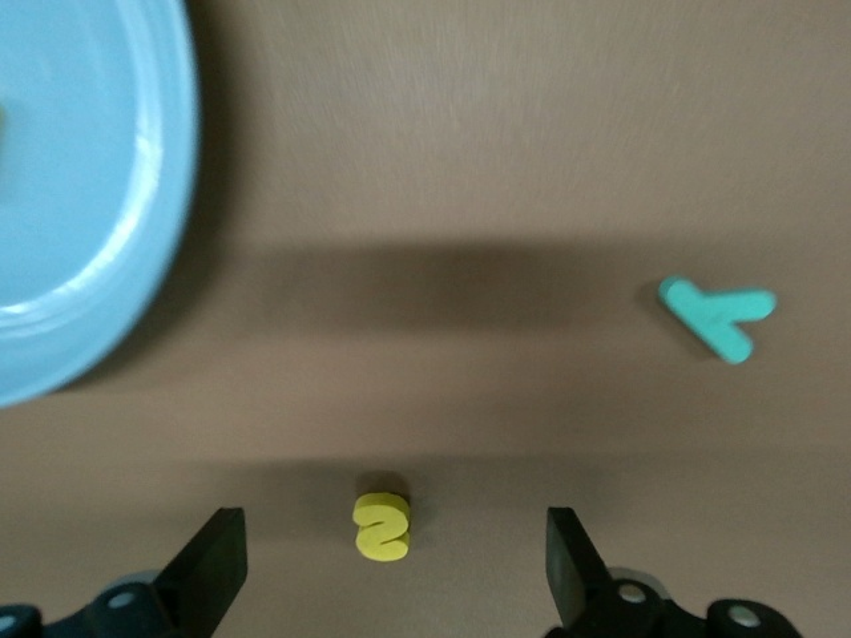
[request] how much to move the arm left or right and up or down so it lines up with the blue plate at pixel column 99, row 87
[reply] 8.4 centimeters to the left / 13.2 centimeters up.
